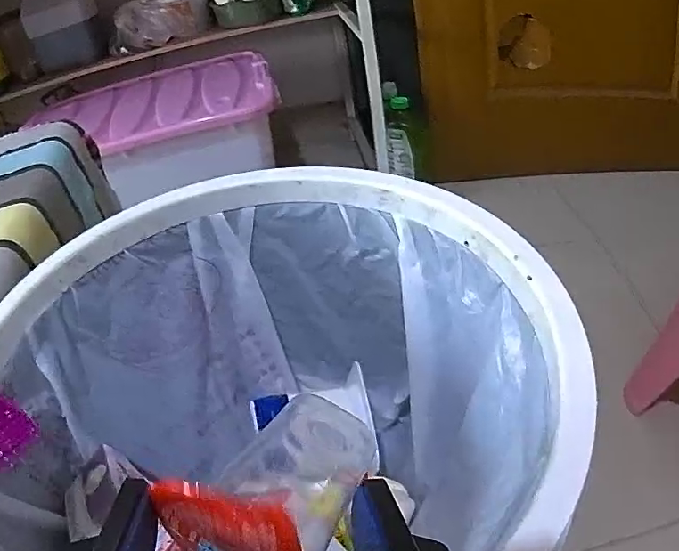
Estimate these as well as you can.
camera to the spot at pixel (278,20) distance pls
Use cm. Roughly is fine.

108 cm.

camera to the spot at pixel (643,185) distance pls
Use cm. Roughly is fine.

121 cm.

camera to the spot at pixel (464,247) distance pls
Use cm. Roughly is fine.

23 cm.

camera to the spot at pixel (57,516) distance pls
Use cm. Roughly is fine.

20 cm.

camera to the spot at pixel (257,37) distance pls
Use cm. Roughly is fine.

121 cm.

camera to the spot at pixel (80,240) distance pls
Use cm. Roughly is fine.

25 cm.

